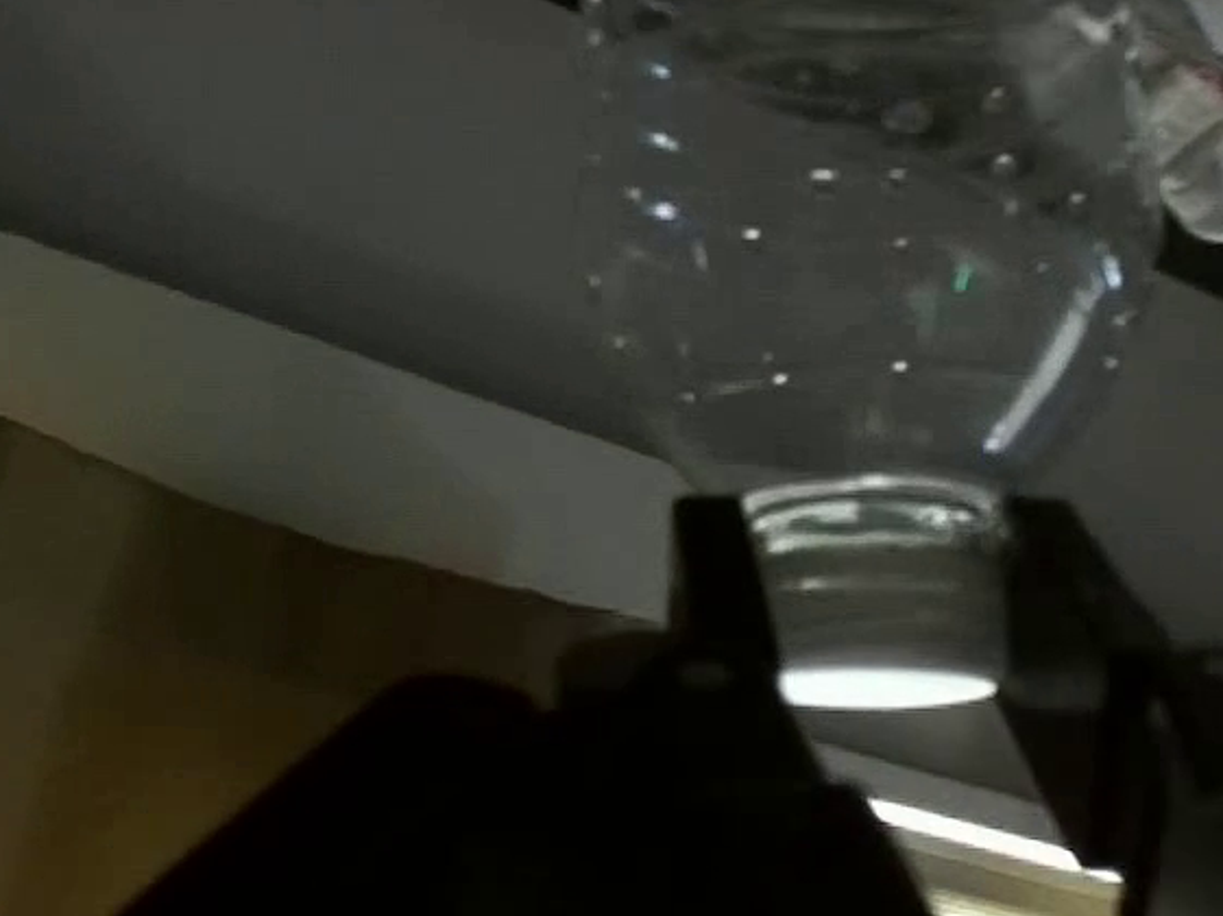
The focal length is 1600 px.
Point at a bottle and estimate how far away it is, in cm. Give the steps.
Location: (862, 208)
Edge pixels: (587, 166), (1139, 166)
Size in pixels = 1139 - 587 = 552 px
Physical size ≈ 5.4 cm
Distance from the camera = focal length × physical size / size in pixels = 1600 × 5.4 / 552 = 15.7 cm
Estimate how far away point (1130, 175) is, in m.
0.158
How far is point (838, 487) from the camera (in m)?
0.155
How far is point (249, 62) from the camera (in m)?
0.918
